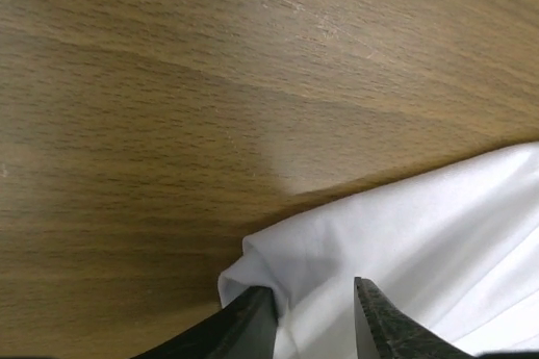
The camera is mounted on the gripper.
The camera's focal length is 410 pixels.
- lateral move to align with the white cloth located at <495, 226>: Right 8 cm.
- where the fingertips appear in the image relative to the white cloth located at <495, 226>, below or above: Below.
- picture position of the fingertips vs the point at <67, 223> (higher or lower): Lower.
